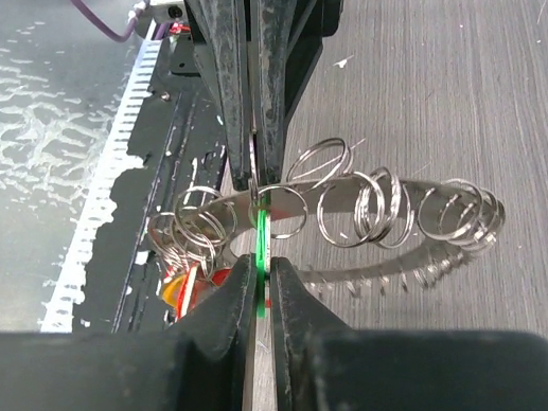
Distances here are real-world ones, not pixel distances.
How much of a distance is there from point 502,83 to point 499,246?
165 millimetres

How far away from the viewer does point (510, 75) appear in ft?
1.291

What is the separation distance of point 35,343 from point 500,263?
0.347m

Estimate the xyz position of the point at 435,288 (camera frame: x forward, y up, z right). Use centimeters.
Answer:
(31.8, -6.4, 12.3)

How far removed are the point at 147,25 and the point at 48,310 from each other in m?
0.341

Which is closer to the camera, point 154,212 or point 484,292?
point 484,292

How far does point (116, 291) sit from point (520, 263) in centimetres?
32.8

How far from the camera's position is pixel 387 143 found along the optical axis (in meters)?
0.380

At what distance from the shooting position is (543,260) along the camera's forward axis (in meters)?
0.315

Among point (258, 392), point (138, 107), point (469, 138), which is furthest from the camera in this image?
point (138, 107)

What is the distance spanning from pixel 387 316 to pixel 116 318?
0.218 m

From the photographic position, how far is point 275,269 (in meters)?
0.127

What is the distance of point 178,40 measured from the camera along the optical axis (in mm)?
468

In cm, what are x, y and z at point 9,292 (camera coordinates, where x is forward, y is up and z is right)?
(36.6, -7.8, -23.8)

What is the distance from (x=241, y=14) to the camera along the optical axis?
0.117 metres

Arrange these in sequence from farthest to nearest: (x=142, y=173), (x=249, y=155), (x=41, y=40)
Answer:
(x=41, y=40) → (x=142, y=173) → (x=249, y=155)

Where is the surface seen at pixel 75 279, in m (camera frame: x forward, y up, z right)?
(0.363, -0.065, -0.175)

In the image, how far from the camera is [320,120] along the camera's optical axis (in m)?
0.402

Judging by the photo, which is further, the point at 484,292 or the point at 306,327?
the point at 484,292

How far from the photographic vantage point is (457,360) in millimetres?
33

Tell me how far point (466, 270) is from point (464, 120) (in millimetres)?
143

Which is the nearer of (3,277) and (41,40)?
(3,277)

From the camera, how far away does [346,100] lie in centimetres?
40.8
